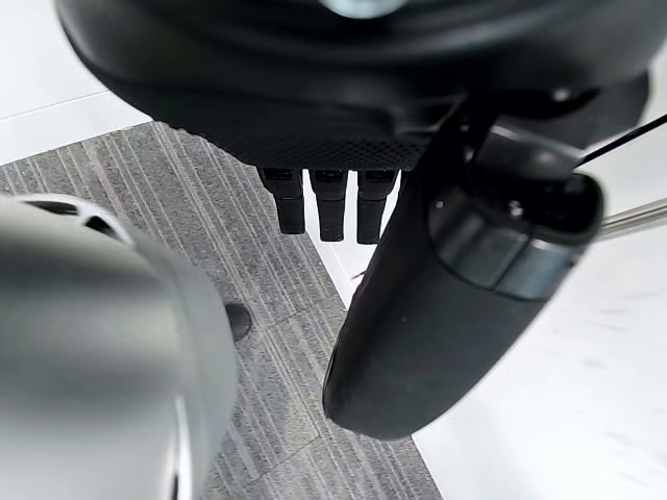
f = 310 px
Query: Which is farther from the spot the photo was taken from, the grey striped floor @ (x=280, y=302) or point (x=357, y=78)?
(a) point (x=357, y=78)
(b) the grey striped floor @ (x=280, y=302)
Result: b
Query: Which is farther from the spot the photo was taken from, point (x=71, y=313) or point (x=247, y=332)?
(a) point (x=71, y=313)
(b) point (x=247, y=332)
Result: b
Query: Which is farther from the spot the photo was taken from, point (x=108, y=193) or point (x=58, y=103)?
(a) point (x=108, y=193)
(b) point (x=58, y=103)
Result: a
